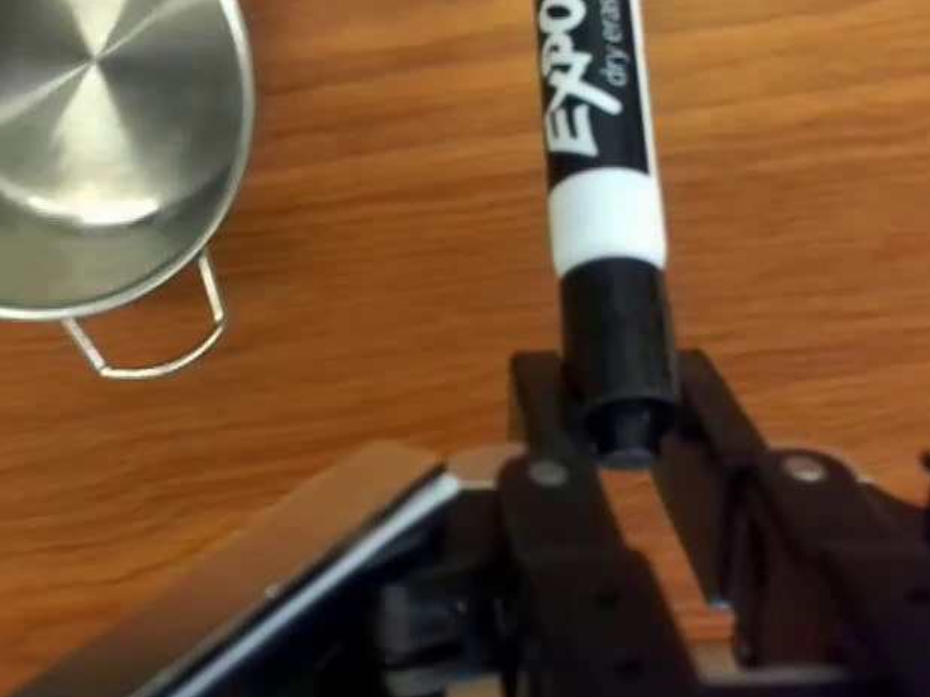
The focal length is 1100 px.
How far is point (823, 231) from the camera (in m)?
0.320
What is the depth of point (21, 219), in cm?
29.2
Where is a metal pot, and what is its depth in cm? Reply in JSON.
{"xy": [15, 62], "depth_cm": 28.8}
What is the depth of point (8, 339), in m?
0.312
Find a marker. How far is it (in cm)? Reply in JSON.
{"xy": [596, 119], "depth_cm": 16.5}
